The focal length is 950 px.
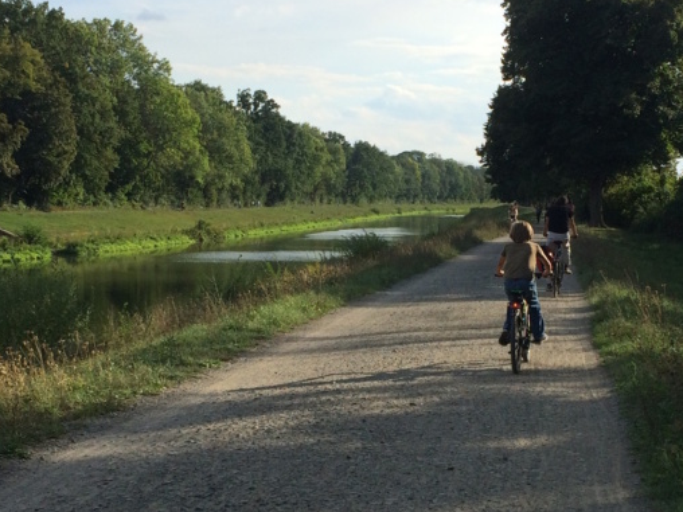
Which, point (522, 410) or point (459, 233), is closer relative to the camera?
point (522, 410)

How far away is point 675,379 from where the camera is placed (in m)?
9.47

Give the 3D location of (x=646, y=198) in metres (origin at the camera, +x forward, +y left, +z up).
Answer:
(49.36, -15.70, 3.00)

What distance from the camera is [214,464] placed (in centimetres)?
731

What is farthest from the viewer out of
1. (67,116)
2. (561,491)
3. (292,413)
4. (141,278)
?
(67,116)

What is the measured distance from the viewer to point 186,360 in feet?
39.6

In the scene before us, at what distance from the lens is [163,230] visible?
67230 millimetres

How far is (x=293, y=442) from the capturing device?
797 centimetres

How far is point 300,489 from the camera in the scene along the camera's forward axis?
261 inches

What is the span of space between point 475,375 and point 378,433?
3064 mm

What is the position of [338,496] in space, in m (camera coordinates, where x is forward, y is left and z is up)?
(6.47, 0.02, -1.61)

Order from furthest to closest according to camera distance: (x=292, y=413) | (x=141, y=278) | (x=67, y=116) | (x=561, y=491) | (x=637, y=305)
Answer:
(x=67, y=116) > (x=141, y=278) > (x=637, y=305) > (x=292, y=413) > (x=561, y=491)

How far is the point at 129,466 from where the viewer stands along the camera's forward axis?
24.0 feet

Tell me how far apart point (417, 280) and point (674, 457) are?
17.1 metres

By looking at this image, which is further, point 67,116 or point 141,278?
point 67,116

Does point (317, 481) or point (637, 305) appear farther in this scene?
point (637, 305)

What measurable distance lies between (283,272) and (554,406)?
685 inches

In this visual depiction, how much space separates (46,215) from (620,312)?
57414 millimetres

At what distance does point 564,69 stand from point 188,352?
3083 cm

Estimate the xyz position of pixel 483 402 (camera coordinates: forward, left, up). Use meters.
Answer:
(9.60, -1.41, -1.46)

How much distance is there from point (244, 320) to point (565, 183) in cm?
3489

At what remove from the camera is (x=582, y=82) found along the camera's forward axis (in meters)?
39.6

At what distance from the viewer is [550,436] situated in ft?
27.0
